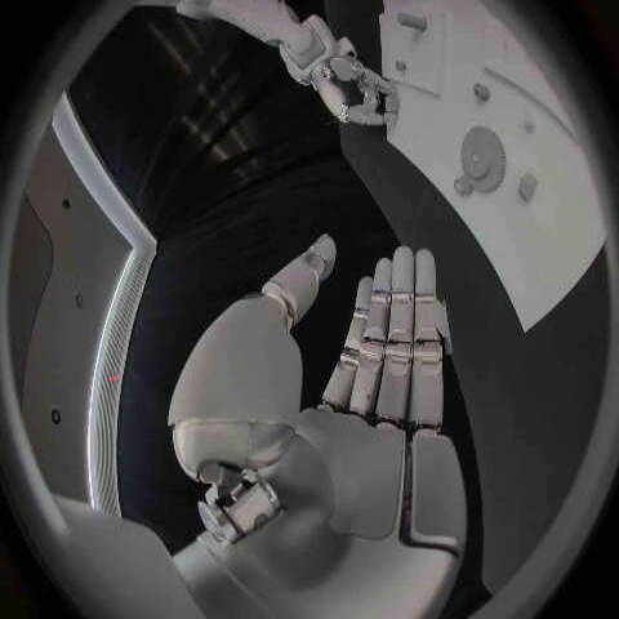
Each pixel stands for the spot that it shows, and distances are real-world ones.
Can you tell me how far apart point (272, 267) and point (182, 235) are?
3.908ft

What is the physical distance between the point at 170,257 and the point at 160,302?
41.7 centimetres

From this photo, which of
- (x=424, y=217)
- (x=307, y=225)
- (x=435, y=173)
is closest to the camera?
(x=435, y=173)

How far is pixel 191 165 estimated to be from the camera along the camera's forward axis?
1.10 metres

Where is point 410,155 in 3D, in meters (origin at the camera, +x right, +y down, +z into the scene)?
(0.183, -0.232, 0.248)

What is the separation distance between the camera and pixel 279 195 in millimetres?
1265

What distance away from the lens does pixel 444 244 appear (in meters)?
0.25

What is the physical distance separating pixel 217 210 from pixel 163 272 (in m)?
0.67

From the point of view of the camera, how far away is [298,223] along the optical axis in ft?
3.46

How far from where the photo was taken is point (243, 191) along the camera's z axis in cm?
143.9

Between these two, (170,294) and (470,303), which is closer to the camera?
(470,303)

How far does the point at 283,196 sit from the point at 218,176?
0.69 metres

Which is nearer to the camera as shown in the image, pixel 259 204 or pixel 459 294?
pixel 459 294

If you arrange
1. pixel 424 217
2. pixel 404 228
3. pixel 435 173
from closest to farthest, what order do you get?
pixel 435 173 < pixel 424 217 < pixel 404 228

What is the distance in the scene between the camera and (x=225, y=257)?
3.486 feet

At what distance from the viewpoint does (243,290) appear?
2.929ft

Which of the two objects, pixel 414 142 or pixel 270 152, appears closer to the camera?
pixel 414 142

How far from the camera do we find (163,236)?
54.35 inches

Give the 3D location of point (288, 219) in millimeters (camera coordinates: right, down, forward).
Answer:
(-160, -482, 1097)

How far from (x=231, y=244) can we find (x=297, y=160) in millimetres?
927

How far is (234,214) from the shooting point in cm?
128.2

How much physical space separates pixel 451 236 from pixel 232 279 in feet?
3.31

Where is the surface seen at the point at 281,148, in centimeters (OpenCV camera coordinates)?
(-27.5, -116.4, 130.9)
